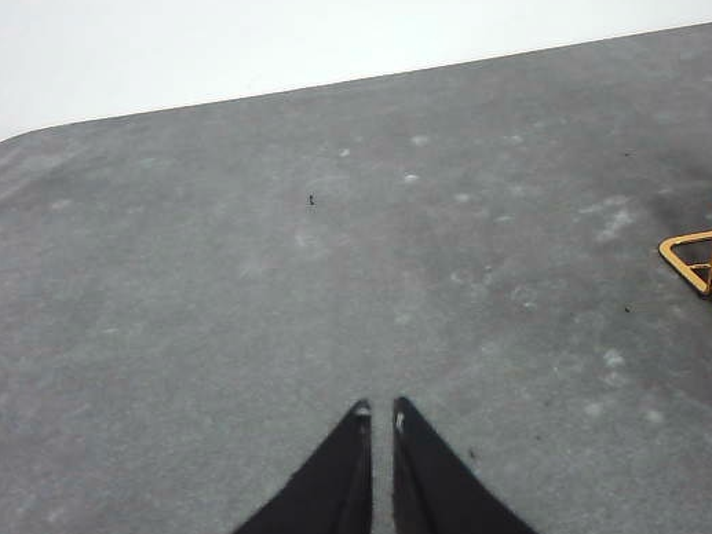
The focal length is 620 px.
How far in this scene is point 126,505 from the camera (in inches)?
10.37

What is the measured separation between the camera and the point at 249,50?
67.4cm

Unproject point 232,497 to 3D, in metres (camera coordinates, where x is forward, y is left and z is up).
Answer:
(0.258, 0.050, -0.094)

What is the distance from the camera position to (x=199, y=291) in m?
0.390

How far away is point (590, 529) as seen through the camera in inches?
8.72

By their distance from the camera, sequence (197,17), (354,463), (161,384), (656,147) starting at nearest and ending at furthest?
(354,463), (161,384), (656,147), (197,17)

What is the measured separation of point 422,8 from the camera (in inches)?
26.09

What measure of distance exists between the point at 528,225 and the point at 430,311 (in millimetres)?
103

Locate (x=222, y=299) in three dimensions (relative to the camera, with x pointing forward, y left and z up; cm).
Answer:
(37.9, 8.0, -1.9)

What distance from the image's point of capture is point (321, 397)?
0.975ft

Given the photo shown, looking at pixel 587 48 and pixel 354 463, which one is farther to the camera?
pixel 587 48

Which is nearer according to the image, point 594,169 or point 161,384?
point 161,384

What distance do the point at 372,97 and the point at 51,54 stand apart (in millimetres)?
334

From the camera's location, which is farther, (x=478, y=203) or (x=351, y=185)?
(x=351, y=185)

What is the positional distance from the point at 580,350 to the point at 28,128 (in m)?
0.648

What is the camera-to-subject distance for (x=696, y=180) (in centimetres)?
40.9

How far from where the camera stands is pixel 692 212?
0.379 metres

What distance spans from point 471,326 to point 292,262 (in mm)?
133

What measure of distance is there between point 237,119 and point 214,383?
1.301ft

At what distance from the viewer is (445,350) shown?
1.021 ft

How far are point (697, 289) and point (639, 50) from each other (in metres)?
0.422

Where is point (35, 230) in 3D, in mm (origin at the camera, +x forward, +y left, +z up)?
(495, 247, 28)

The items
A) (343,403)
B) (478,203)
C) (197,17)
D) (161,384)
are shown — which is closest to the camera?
(343,403)
